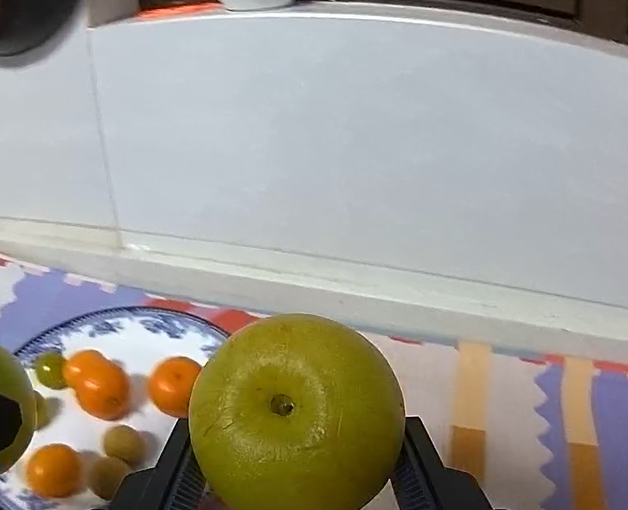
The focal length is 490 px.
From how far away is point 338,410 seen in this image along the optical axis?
0.087 metres

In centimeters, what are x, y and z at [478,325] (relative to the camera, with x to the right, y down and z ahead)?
(12.6, 5.2, 35.7)

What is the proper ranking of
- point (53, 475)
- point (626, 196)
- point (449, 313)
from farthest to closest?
point (449, 313) > point (626, 196) > point (53, 475)

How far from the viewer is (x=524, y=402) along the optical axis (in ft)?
1.075

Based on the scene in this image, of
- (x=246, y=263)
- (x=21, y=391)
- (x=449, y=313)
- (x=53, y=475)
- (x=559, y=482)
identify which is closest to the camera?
(x=21, y=391)

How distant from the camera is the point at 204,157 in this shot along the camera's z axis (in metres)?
0.367

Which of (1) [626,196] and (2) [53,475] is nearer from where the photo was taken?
(2) [53,475]

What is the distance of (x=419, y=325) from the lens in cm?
37.1

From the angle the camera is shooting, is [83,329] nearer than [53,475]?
No

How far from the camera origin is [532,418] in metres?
0.315

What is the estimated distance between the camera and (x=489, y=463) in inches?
11.21

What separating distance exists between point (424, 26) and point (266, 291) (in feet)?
0.776

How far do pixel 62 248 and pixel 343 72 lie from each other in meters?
0.319

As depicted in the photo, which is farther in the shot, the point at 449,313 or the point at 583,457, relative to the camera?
the point at 449,313

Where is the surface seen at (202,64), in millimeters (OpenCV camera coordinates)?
(-79, -139, 329)

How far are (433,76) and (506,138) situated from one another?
0.062 meters

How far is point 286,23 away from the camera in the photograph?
0.985 ft

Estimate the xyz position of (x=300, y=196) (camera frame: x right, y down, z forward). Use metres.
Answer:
(-0.010, -0.043, 0.365)

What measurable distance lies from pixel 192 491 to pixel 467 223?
0.291 m

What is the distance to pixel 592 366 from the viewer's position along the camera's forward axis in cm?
33.7

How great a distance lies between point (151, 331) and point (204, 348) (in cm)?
5.2

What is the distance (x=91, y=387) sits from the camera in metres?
0.293

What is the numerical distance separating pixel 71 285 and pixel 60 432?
0.589ft
